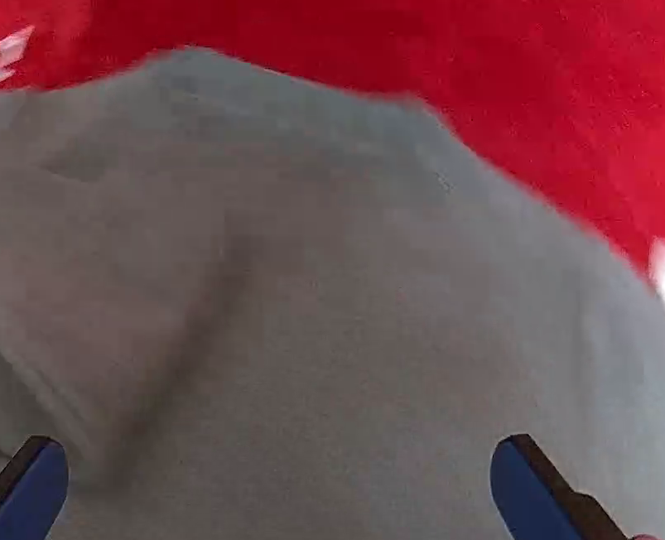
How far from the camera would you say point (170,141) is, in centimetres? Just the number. 22.8
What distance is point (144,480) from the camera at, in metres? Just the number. 0.158
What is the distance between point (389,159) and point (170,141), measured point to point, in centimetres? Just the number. 10.3
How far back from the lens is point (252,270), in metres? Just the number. 0.202
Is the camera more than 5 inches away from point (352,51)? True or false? True
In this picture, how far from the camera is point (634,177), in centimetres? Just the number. 23.2
